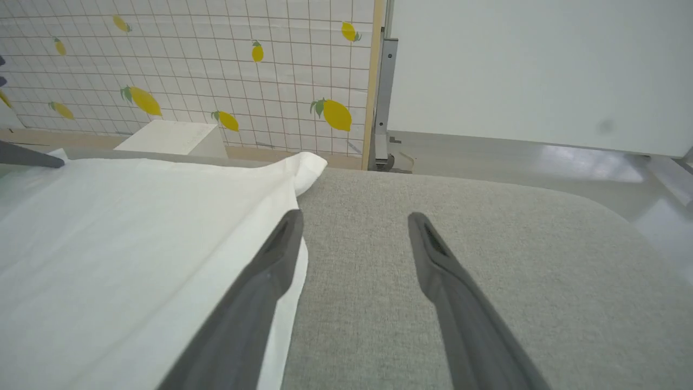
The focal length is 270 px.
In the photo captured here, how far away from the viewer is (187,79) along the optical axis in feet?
2.438

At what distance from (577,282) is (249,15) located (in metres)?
0.765

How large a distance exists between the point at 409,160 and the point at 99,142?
1119mm

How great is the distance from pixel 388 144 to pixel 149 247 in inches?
35.02

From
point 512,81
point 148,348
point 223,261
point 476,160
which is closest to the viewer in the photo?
point 148,348

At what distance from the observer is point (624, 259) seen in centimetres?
22.7

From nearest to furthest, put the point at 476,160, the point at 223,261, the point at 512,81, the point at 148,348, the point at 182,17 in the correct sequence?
the point at 148,348
the point at 223,261
the point at 182,17
the point at 512,81
the point at 476,160

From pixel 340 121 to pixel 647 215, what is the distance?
3.103 ft

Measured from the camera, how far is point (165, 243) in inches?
8.25

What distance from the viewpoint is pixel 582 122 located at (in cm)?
83.8

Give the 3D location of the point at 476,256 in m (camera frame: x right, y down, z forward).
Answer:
(0.106, 0.050, 0.218)

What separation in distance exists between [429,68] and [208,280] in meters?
0.820

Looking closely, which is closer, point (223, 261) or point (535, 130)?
point (223, 261)

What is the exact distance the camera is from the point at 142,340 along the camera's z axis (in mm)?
153

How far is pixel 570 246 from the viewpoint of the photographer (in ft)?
0.765

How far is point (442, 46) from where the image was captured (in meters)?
0.745

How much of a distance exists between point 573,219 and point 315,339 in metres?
0.275

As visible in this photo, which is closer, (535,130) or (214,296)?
(214,296)

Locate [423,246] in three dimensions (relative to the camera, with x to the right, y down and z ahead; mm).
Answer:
(25, 17, 88)

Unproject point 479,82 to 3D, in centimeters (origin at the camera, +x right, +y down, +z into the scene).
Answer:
(39.8, -33.8, 79.9)

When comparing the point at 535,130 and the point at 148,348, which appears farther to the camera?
the point at 535,130

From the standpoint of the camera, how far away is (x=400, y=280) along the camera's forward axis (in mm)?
196

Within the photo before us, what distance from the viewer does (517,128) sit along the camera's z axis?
879 mm
